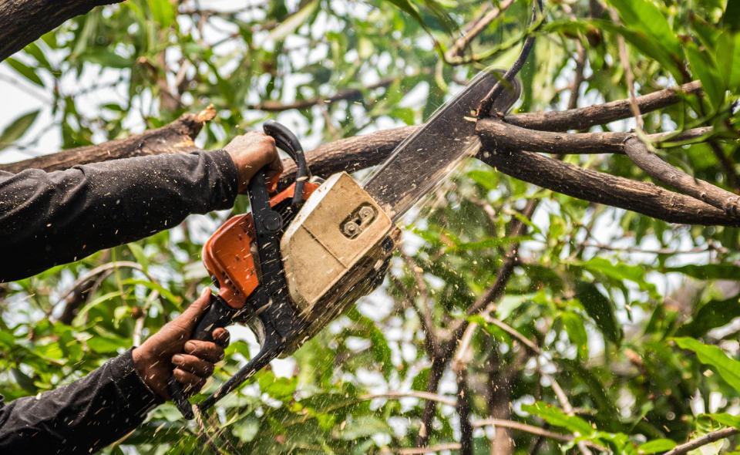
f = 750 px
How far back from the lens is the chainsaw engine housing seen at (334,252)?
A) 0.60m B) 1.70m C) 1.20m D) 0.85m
C
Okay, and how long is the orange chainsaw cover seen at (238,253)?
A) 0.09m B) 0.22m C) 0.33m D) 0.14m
B
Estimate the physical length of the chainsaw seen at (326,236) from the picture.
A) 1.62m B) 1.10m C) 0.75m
C
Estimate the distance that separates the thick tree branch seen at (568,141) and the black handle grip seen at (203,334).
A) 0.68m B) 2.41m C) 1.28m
A
